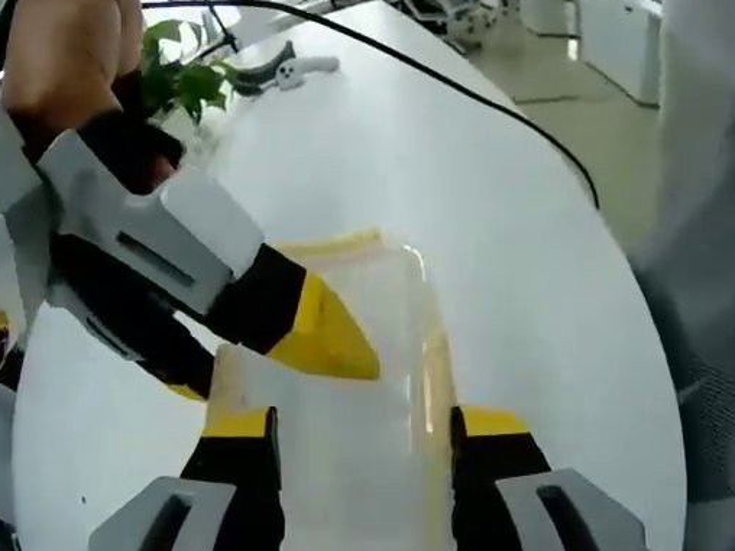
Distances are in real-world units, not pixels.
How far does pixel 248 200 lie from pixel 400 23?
733 mm

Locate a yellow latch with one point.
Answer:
(436,368)

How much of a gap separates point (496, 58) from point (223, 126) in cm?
263.4

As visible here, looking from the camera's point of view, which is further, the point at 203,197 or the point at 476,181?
the point at 476,181

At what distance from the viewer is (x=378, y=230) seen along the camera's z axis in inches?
9.96

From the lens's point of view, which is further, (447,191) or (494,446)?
(447,191)

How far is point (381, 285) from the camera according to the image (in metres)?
0.231

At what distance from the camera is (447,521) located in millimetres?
132

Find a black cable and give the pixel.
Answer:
[469,93]

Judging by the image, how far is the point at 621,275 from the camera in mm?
174

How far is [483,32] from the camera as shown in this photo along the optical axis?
247.6cm

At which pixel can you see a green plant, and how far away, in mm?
(187, 73), 362 mm

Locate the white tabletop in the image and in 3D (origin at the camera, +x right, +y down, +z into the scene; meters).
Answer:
[498, 253], at (0.099, -0.016, 0.217)

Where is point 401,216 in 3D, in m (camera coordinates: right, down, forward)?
(0.030, -0.052, 0.263)

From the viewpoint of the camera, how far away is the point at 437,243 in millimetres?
238

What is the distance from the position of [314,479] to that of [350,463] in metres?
0.028

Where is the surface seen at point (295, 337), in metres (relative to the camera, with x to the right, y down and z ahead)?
(-0.020, 0.018, 0.085)

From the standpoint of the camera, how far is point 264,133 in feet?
1.456

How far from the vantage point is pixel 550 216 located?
21.9 centimetres

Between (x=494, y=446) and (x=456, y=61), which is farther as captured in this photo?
(x=456, y=61)

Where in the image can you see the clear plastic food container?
(360, 412)

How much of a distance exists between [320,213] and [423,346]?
167mm
